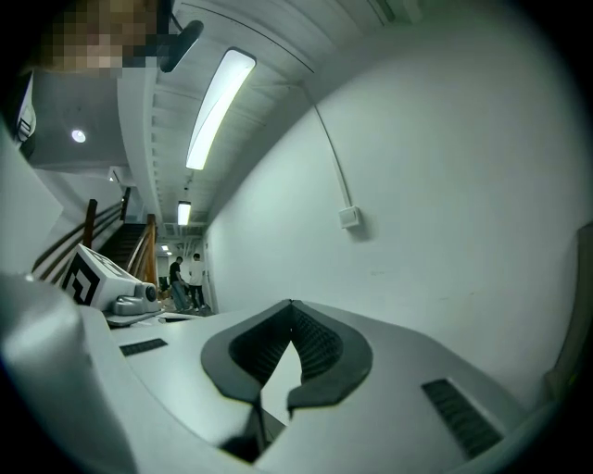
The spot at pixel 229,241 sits 186.4cm from the camera.
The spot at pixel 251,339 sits 6.7cm from the camera.
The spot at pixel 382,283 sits 53.5cm from the camera.
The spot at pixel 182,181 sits 181.9cm from the camera.
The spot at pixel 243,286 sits 153.9cm from the camera.
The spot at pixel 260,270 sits 124.1cm from the camera.
